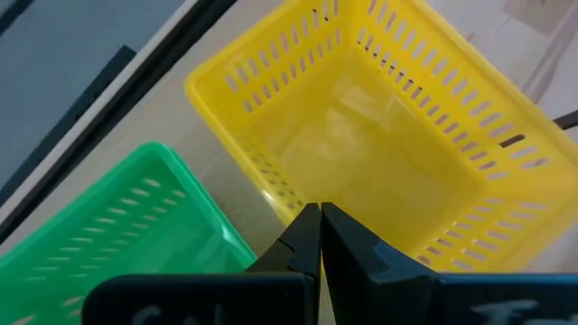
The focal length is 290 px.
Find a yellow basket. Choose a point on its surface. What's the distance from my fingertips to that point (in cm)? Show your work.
Where the fingertips would meet: at (318, 216), depth: about 11.0 cm
Yellow basket: at (379, 144), depth: about 18.7 cm
Ahead = object depth - fingertip depth = 18.7 - 11.0 = 7.7 cm
Right of the fingertips: about 4.6 cm
Down from the fingertips: about -3.2 cm
Total distance = sqrt(ahead^2 + right^2 + down^2) = sqrt(7.7^2 + 4.6^2 + (-3.2)^2) = 9.5 cm
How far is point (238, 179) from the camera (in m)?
0.190
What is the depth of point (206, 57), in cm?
20.1
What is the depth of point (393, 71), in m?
0.183
